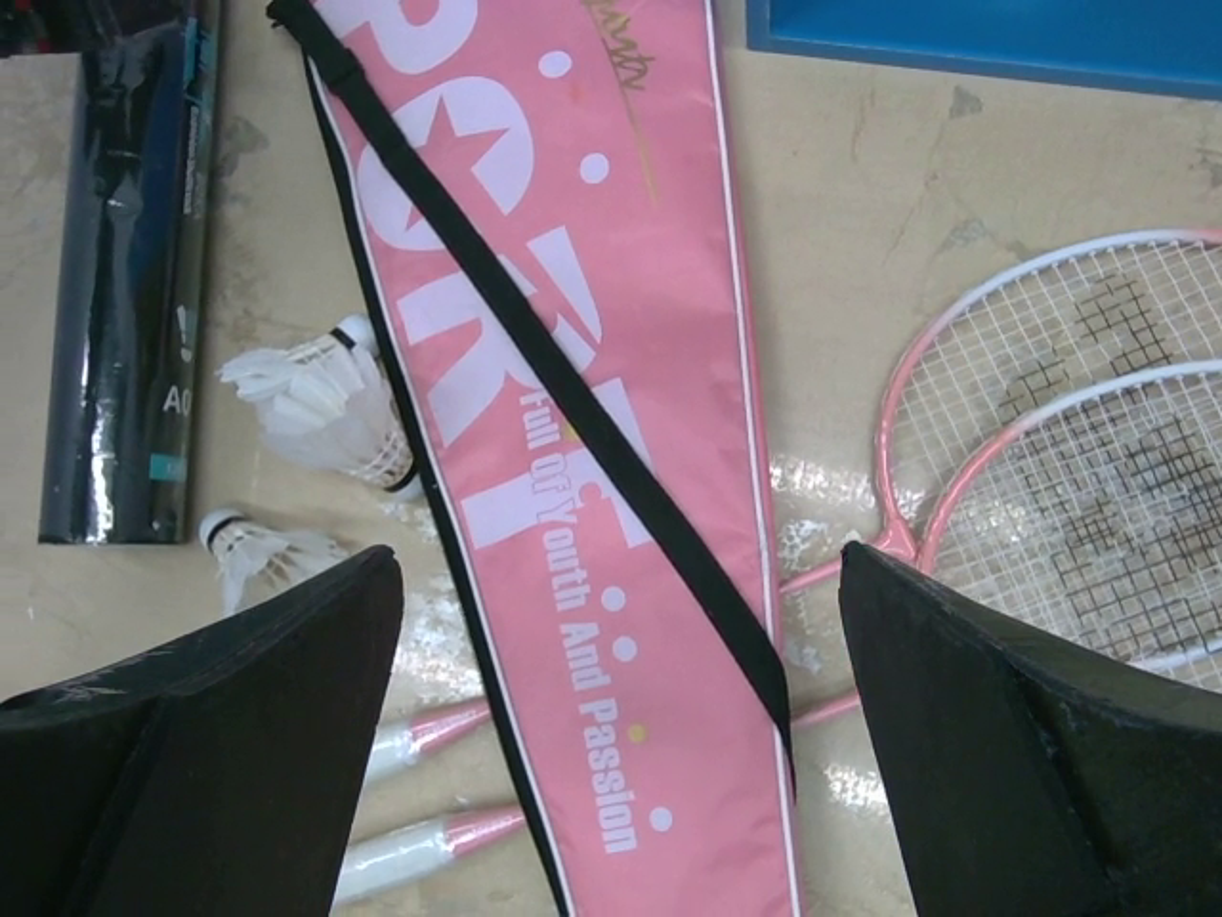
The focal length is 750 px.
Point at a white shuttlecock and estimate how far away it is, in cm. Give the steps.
Position in the image: (319, 396)
Edge pixels: (268, 446), (392, 402)
Apparent size = √((392 - 268)² + (446 - 402)²) = 132 px
True size ≈ 6.7 cm
Distance from the camera = focal length × true size / apparent size = 750 × 6.7 / 132 = 38.1 cm
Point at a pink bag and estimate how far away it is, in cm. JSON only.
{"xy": [575, 363], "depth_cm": 38.4}
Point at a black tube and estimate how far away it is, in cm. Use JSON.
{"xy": [142, 132], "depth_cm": 40.8}
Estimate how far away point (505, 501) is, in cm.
38.2
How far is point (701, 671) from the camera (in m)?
0.347
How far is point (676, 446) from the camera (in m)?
0.365
